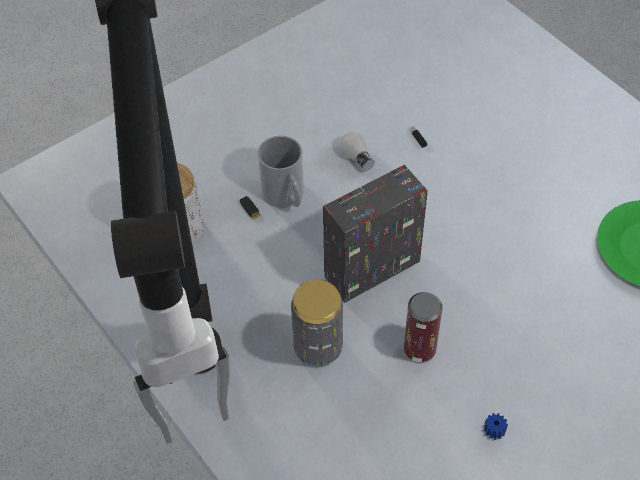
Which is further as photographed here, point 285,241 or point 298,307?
point 285,241

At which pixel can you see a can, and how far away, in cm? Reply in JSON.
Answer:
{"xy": [422, 326], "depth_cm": 160.4}

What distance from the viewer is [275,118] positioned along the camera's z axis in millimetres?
2012

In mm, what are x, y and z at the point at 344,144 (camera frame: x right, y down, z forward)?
(45, -174, 1918)

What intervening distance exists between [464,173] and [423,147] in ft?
0.312

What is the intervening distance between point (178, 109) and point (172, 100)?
2.7 cm

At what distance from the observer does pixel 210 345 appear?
1130mm

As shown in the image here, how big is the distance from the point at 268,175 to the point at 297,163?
55mm

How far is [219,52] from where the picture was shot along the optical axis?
334.4cm

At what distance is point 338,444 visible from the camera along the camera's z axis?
1.616 meters

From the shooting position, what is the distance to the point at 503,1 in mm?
2195

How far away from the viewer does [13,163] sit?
3087 millimetres

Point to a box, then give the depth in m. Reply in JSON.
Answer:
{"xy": [374, 232], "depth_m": 1.653}

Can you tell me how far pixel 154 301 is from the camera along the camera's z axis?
106.4 centimetres

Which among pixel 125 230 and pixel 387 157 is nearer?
pixel 125 230

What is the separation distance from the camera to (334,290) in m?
1.609

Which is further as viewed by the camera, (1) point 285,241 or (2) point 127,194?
(1) point 285,241

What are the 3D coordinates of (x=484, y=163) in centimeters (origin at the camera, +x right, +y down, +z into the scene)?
(30.3, -14.1, 193.9)

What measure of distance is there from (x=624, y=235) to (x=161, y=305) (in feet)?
3.395
